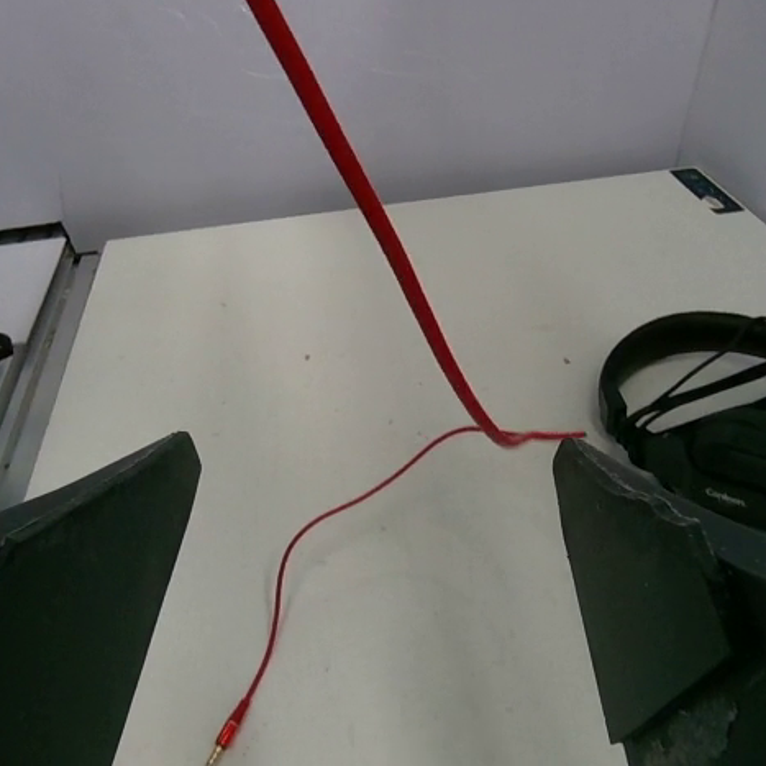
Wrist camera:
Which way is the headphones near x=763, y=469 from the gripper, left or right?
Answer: right
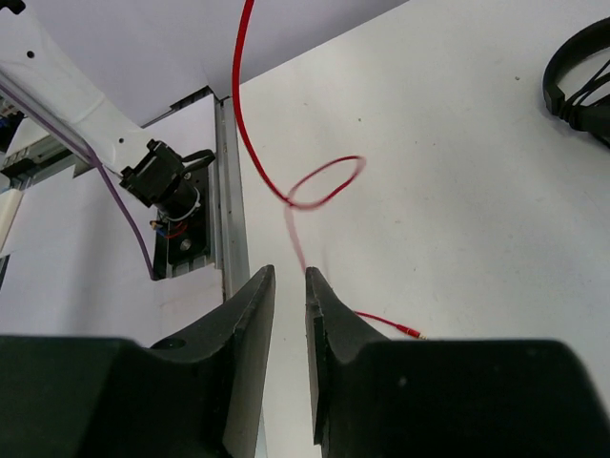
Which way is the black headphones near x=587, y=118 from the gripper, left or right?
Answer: right
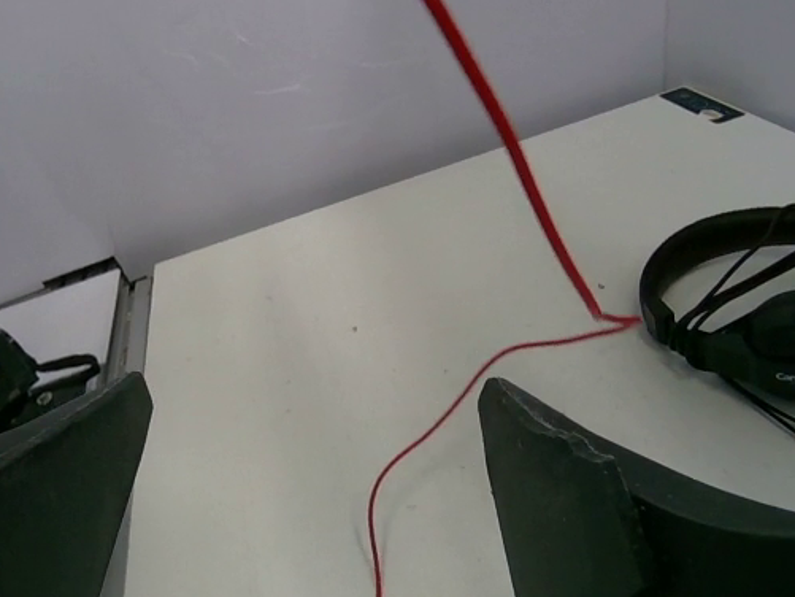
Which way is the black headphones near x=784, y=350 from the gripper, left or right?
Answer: right
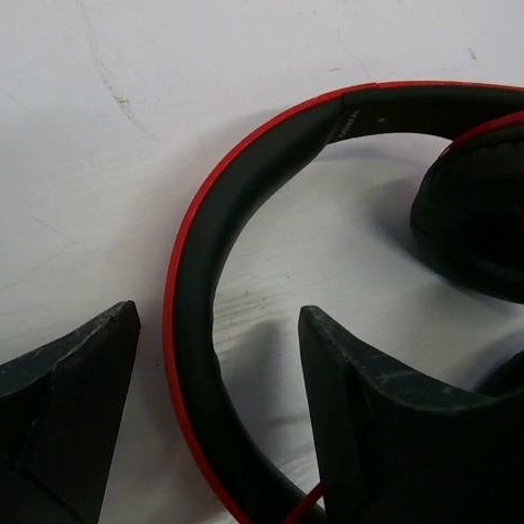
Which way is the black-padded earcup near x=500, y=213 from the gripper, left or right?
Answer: right
